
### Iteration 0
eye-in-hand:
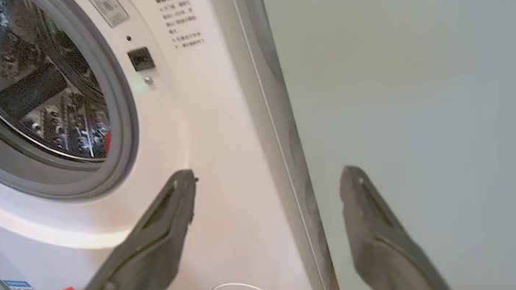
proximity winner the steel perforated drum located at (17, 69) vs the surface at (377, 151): surface at (377, 151)
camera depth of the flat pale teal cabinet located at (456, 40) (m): 0.279
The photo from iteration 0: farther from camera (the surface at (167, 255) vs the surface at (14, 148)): surface at (14, 148)

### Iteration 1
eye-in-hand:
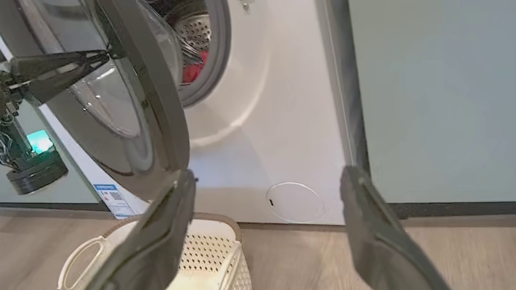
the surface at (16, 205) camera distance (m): 1.114

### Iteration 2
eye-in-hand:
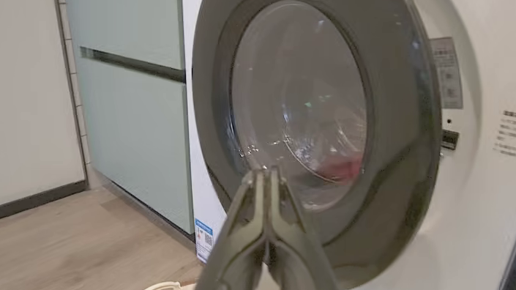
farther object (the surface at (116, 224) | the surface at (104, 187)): surface at (104, 187)
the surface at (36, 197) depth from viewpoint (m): 1.167
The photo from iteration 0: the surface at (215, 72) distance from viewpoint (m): 0.325
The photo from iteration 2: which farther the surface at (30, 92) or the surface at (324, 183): surface at (30, 92)
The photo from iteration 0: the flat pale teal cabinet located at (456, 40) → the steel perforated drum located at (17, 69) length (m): 0.695
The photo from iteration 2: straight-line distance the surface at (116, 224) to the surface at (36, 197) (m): 0.308
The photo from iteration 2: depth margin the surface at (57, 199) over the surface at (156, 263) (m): 0.278
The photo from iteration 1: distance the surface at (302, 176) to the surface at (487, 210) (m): 0.318
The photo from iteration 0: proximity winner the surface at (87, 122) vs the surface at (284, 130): surface at (284, 130)
